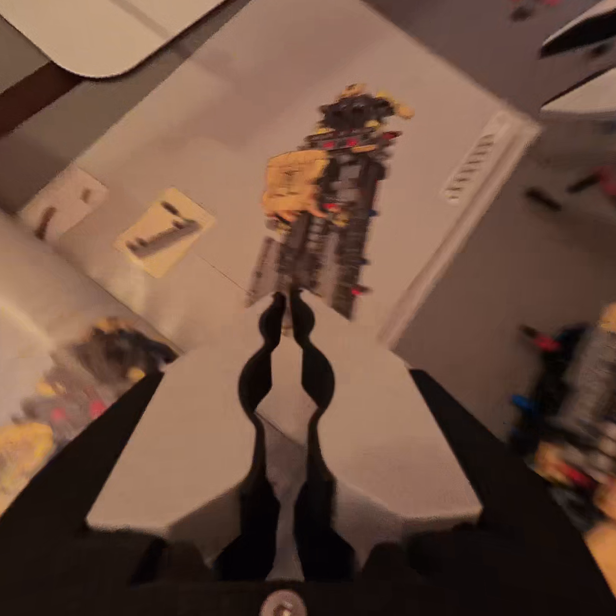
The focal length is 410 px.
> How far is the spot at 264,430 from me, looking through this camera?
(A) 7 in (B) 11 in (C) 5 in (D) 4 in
(A)
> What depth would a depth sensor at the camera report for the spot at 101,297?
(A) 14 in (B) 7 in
(B)
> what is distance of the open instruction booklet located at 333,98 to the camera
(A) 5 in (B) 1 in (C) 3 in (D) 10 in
(D)
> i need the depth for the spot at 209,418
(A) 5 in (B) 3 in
(B)
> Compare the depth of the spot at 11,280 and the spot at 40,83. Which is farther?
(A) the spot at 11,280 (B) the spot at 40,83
(B)
